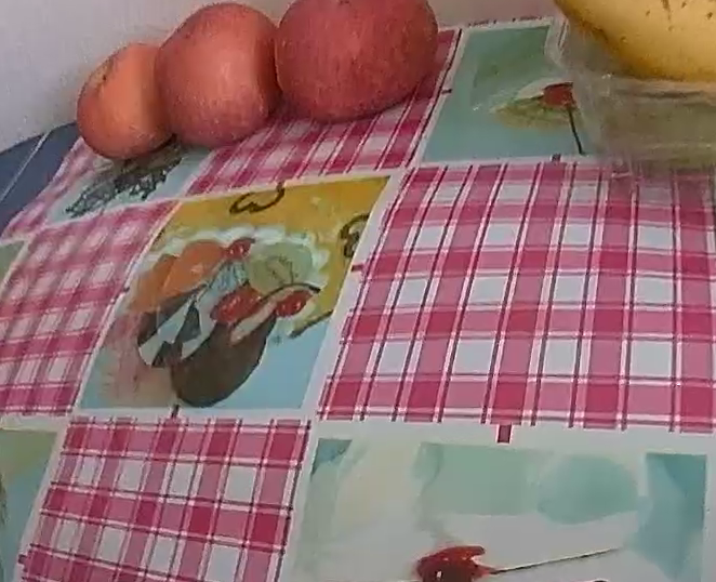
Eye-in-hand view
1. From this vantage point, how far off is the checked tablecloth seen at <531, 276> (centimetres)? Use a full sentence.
Along the camera's viewing axis, the checked tablecloth seen at <531, 276> is 21.3 cm out.
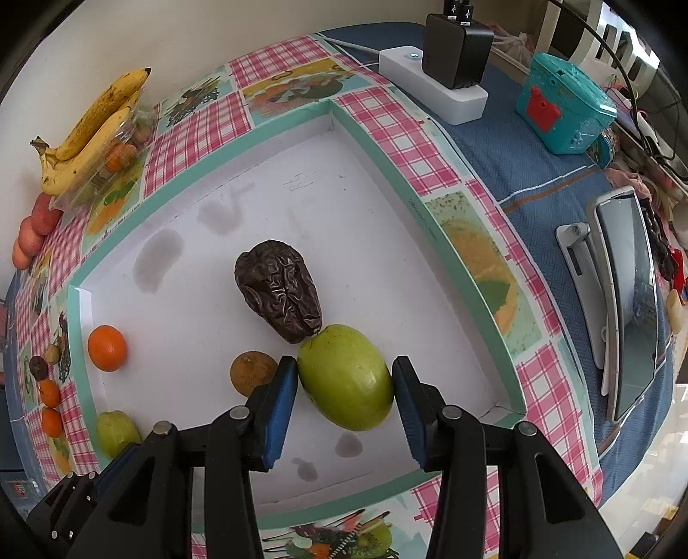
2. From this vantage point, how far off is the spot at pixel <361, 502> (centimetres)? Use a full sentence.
Along the camera's viewing axis, the spot at pixel <361, 502> is 10.0 cm out.
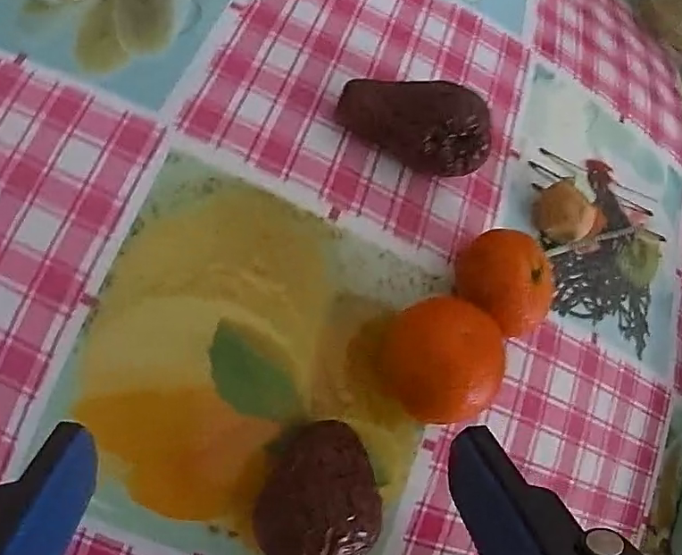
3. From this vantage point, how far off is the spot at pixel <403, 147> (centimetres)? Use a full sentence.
Along the camera's viewing axis, the spot at pixel <403, 147> is 18.8 cm out.
